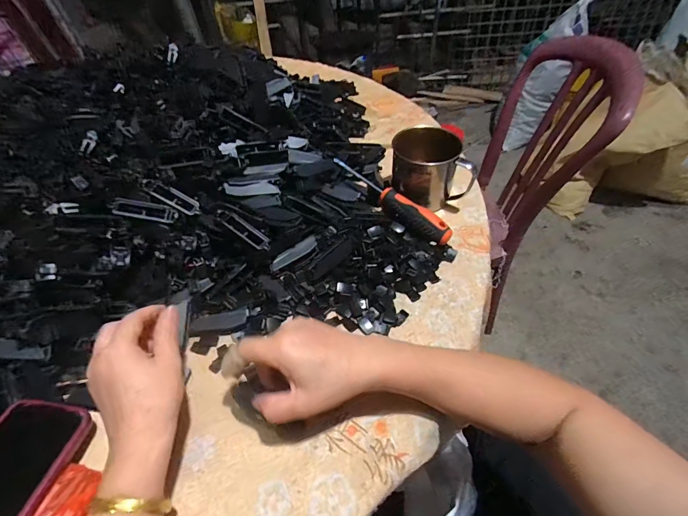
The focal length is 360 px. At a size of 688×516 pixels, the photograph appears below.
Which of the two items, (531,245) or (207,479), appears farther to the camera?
(531,245)

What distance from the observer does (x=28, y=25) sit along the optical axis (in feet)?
5.742

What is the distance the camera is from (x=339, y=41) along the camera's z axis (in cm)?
173.1

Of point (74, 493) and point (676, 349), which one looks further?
point (676, 349)

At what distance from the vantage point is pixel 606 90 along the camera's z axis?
0.591 meters

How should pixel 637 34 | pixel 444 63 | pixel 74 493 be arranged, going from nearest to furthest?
pixel 74 493 < pixel 637 34 < pixel 444 63

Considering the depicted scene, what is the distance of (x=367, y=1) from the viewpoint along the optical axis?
7.133ft

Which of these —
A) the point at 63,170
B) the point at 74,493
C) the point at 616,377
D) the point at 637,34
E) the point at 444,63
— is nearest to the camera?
the point at 74,493

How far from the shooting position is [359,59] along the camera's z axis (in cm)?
175.5

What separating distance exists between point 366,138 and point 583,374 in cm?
102.6

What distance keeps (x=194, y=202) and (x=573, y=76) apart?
725 mm

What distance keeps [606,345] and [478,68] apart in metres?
1.365

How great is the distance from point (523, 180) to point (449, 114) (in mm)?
1046

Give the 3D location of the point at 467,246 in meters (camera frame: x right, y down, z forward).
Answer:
(0.164, -0.015, 0.476)

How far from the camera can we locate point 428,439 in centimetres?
33.6

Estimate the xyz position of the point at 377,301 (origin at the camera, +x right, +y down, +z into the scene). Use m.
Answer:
(0.040, 0.051, 0.419)

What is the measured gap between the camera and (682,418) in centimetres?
101.4

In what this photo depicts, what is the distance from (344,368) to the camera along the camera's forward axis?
289 millimetres

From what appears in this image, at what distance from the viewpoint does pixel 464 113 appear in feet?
5.561

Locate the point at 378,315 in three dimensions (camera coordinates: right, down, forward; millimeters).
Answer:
(40, 66, 411)

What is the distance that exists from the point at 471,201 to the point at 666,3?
1219mm

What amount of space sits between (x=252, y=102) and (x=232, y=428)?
38.8cm

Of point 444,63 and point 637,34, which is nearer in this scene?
point 637,34
